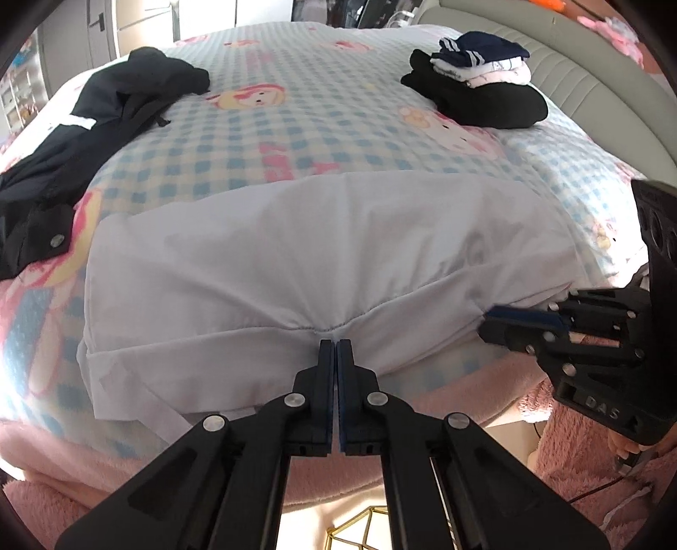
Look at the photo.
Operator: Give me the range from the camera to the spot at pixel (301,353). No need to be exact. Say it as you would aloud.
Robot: one hundred eighteen millimetres
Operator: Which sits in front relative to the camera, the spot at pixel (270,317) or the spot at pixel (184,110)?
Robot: the spot at pixel (270,317)
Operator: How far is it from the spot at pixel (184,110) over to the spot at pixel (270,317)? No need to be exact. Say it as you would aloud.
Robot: three hundred forty-seven millimetres
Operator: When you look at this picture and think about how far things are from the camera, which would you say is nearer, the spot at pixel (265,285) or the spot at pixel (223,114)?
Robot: the spot at pixel (265,285)
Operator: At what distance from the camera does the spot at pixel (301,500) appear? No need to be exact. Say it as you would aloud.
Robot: one hundred one millimetres
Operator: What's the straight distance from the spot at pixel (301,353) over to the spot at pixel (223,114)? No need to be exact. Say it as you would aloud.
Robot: three hundred four millimetres
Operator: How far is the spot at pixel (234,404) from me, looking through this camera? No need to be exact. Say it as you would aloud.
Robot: one hundred five millimetres
